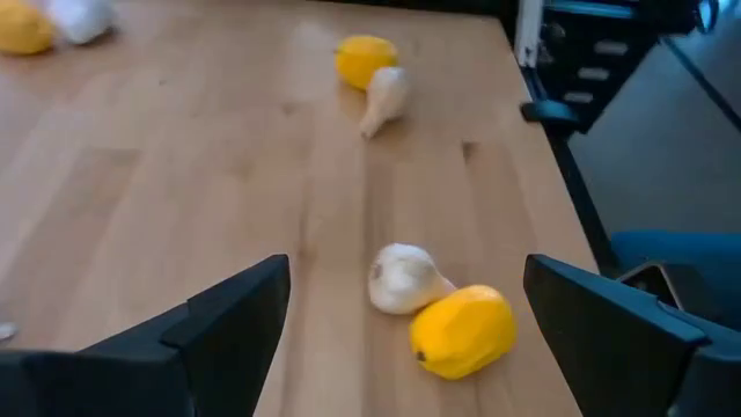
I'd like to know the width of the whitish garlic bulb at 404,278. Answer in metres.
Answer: 0.048 metres
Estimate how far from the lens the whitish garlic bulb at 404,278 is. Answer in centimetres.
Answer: 22.7 centimetres
